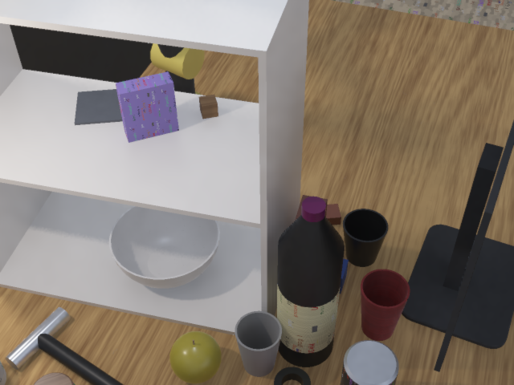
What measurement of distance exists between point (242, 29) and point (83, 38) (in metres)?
0.957

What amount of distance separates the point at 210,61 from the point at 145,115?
66.9 centimetres

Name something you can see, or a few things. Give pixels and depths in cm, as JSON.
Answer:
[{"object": "box", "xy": [148, 107], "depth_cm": 98.5}, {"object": "cup", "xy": [364, 230], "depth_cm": 121.0}]

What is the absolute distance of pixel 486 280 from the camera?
1.160 meters

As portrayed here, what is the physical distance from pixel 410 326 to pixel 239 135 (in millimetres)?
410

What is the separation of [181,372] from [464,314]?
1.498ft

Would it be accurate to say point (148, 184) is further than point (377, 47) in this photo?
No

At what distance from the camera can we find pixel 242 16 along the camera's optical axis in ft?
2.493

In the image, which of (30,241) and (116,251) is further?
(30,241)

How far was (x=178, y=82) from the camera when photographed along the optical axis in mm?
1398

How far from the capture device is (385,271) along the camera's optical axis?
41.80 inches

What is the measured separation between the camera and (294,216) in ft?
3.821

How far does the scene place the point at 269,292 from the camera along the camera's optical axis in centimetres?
102.4

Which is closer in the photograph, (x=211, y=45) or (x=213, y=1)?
(x=211, y=45)

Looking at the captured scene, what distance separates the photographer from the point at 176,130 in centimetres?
103.1

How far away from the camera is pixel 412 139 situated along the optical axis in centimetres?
142.8

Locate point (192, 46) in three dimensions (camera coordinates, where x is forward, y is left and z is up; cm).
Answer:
(73.0, 6.7, 15.3)

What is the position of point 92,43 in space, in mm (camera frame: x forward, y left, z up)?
(1644, 386, 350)
